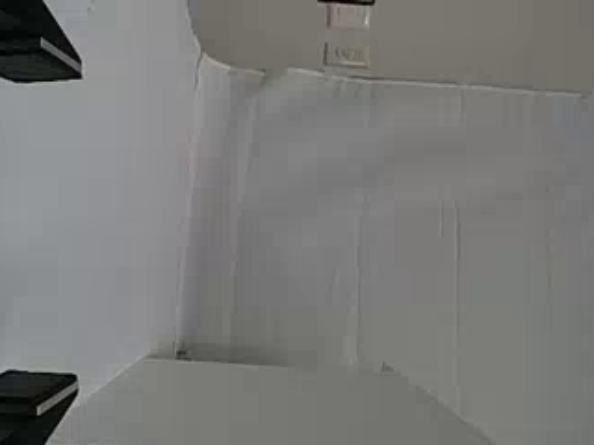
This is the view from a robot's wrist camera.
1. Which is more close to camera, the point at (149, 256) or the point at (424, 214)?
point at (149, 256)
2. Tell me the distance from the viewpoint to the point at (580, 382). Give it in m. Just the number.
0.954
3. Say the depth of the point at (323, 356). Give it in m. Just the number.
0.911
4. Is the point at (160, 249) further away from the camera than the point at (288, 332)? Return a boolean.
false
5. distance from the point at (424, 214) to the point at (483, 353)? Give it in m. Just the number.
0.347
6. Compute the norm of the vector from the point at (160, 249) to the point at (323, 356). Give it in m. Just the number.
0.450
7. From the point at (288, 332), how far is the point at (149, 256)? Give it in m. Just the number.
0.403
8. How far is the point at (483, 353) from where the picture was taken? Give it in m. Just the number.
0.944
